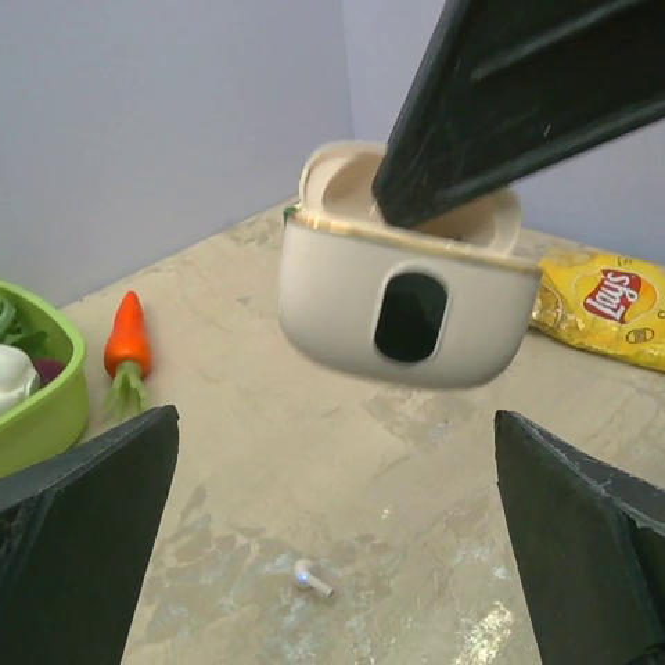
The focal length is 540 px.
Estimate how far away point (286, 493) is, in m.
0.407
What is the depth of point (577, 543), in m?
0.092
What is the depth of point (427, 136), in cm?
11.8
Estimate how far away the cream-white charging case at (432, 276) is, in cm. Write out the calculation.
Real size ≈ 5.2 cm
Endpoints: (284, 237), (533, 303)
Size in pixels = √((533 - 284)² + (303 - 237)²) = 258 px
Depth = focal length · real size / size in pixels = 540 · 5.2 / 258 = 10.9 cm
